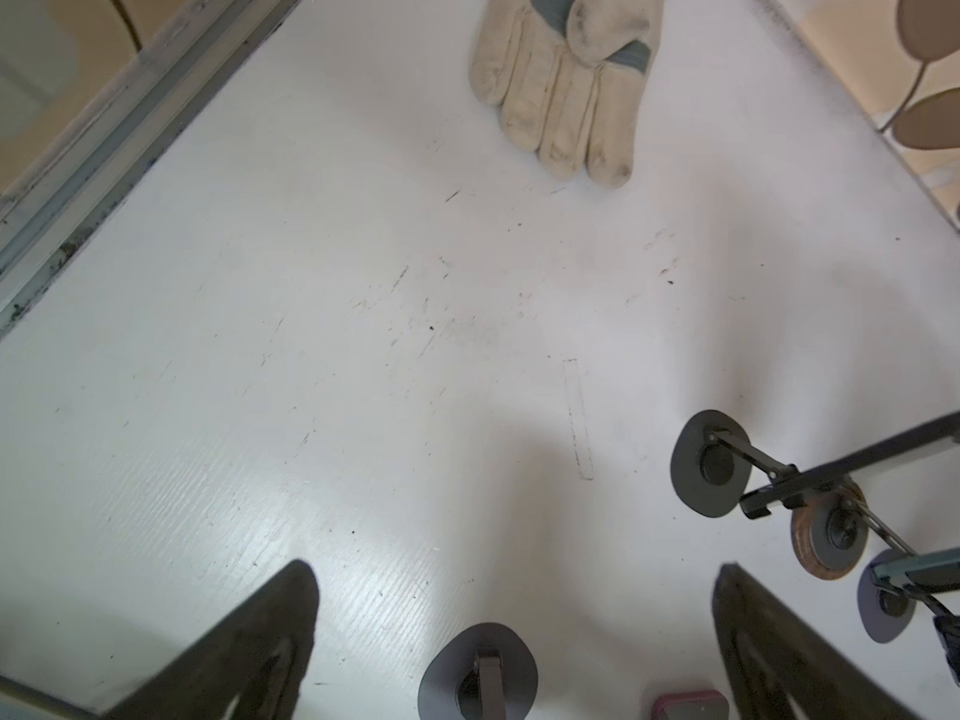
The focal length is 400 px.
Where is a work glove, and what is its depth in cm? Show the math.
Position in the image: (563, 58)
Edges: (472, 60), (641, 95)
Span in the image = √((641 − 472)² + (95 − 60)²) = 173 px
True span ≈ 13.4 cm
Distance = focal length × true span / span in the image = 400 × 13.4 / 173 = 31.0 cm
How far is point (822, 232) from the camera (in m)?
0.388
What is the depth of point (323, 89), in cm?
26.6
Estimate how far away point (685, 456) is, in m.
0.336
